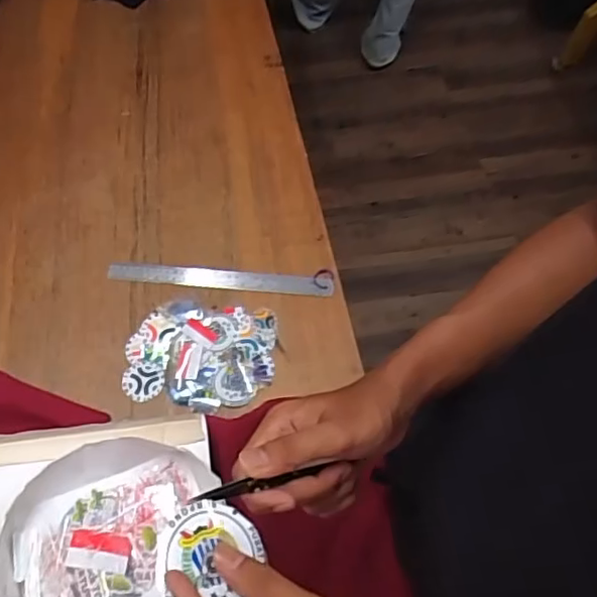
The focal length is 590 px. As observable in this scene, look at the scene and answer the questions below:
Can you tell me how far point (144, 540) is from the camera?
20.55 inches

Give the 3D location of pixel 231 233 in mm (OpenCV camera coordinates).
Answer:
(-103, -100, 883)

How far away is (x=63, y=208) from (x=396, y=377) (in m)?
0.642

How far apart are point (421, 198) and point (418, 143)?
0.232 m

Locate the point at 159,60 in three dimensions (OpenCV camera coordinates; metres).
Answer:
(-0.254, -0.440, 1.032)

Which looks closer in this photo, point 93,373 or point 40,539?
point 40,539

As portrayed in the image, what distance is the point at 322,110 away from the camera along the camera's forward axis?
1.963 m

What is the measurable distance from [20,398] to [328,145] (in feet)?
4.650

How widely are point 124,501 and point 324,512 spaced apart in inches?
8.43

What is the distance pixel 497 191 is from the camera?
197.3 centimetres

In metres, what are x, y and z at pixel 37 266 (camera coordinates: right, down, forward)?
(-0.387, -0.047, 0.833)

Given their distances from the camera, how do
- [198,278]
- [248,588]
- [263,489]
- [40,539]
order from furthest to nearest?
[198,278] > [40,539] > [263,489] > [248,588]

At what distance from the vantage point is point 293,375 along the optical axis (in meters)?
0.791

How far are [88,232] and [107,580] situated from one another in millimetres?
521

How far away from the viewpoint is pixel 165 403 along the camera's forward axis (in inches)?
29.78

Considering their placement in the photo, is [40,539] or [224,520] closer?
[224,520]

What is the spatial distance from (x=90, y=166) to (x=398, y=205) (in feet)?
3.891

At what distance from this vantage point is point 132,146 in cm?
94.4

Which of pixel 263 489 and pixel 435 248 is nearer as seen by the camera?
pixel 263 489

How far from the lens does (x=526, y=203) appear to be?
6.416 feet

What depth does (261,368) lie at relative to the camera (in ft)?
2.568

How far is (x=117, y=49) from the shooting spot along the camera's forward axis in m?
1.113

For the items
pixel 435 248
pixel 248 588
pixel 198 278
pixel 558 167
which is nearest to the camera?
pixel 248 588
